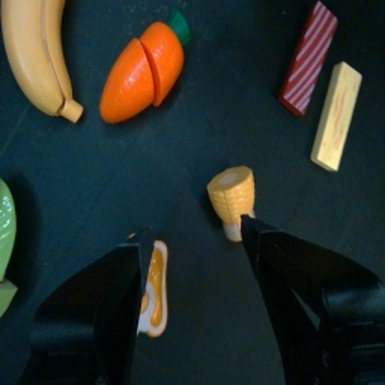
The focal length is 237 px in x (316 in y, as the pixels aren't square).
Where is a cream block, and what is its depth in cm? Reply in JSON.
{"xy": [336, 116], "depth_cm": 23.1}
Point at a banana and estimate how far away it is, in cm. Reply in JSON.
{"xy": [39, 60], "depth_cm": 16.0}
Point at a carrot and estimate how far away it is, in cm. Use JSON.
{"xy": [143, 75], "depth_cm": 17.0}
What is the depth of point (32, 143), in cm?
18.6
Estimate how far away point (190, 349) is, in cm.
23.1
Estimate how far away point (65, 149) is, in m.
0.19
